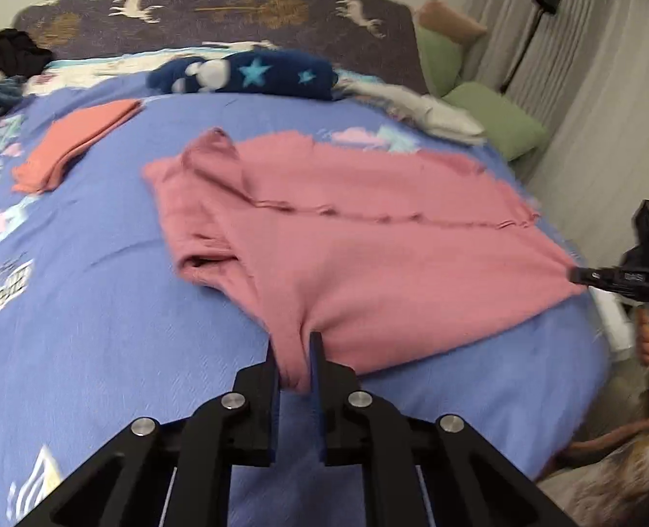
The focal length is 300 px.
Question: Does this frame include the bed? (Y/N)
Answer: Y

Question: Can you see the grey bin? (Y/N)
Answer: N

